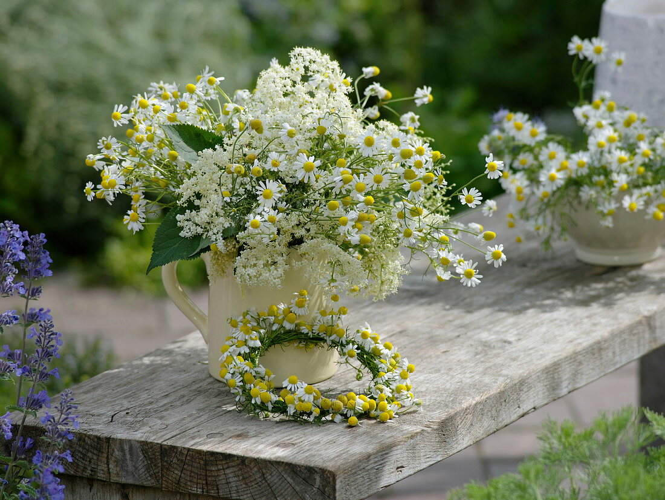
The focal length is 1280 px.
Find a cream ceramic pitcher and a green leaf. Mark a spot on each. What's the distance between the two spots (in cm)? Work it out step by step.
Cream ceramic pitcher: pixel (243, 301), depth ≈ 105.4 cm
Green leaf: pixel (174, 242), depth ≈ 100.9 cm
Difference across the image ≈ 7.0 cm
Depth difference = 105.4 - 100.9 = 4.5 cm
Distance = sqrt(difference across the image^2 + depth difference^2) = sqrt(7.0^2 + 4.5^2) = 8.3 cm
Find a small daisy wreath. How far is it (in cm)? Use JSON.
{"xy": [299, 391], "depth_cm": 101.9}
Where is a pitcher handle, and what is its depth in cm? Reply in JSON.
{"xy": [184, 299], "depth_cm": 111.8}
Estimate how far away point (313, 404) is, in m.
1.03
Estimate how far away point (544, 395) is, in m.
1.12
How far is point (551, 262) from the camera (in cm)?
140.7
